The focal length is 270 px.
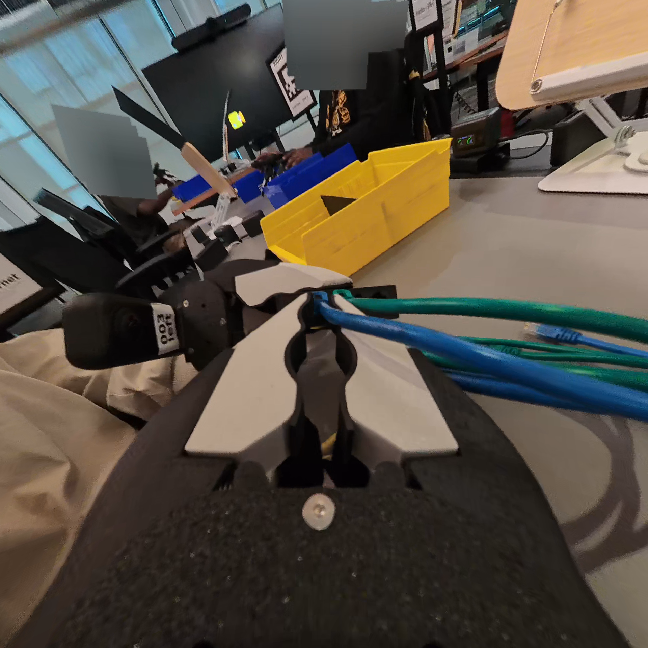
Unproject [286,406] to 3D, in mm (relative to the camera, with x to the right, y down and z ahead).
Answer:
(-10, 23, 74)

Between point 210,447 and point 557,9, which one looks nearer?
point 210,447

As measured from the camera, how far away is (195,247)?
1.210 m

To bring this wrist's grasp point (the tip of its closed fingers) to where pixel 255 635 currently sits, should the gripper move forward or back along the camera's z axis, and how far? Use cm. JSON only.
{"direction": "back", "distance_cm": 11.5}

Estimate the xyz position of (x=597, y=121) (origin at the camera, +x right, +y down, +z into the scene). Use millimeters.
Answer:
(347, -257, 345)

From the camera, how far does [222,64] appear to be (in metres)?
2.984

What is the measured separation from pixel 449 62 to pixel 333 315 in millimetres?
3306

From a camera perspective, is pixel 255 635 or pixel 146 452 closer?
pixel 255 635

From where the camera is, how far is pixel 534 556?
0.156 ft

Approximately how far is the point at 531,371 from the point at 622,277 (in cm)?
29.2

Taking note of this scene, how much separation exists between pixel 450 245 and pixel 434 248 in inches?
0.84

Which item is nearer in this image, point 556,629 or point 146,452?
point 556,629

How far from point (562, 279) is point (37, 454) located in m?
0.511

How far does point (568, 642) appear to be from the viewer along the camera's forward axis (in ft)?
0.120

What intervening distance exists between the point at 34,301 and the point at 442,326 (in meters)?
0.707

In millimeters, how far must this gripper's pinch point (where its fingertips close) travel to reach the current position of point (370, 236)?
303

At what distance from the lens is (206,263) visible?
791mm

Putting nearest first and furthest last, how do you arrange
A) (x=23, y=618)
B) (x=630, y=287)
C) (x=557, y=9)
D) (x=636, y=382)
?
(x=636, y=382) → (x=23, y=618) → (x=630, y=287) → (x=557, y=9)

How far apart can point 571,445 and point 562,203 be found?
33.6cm

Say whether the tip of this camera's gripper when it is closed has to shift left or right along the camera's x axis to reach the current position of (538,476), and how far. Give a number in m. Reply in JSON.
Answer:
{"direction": "right", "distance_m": 0.134}

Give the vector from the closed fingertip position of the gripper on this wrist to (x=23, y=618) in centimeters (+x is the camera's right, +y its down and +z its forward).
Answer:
(-20.3, 21.5, 3.2)

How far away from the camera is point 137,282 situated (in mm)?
1032

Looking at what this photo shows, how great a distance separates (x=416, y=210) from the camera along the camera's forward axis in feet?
1.448

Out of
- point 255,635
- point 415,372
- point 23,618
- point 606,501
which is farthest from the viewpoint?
point 23,618

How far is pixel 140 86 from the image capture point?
3.832 meters

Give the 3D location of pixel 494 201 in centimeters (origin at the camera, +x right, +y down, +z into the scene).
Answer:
(26.8, -19.2, 42.7)

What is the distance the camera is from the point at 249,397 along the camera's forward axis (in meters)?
0.077
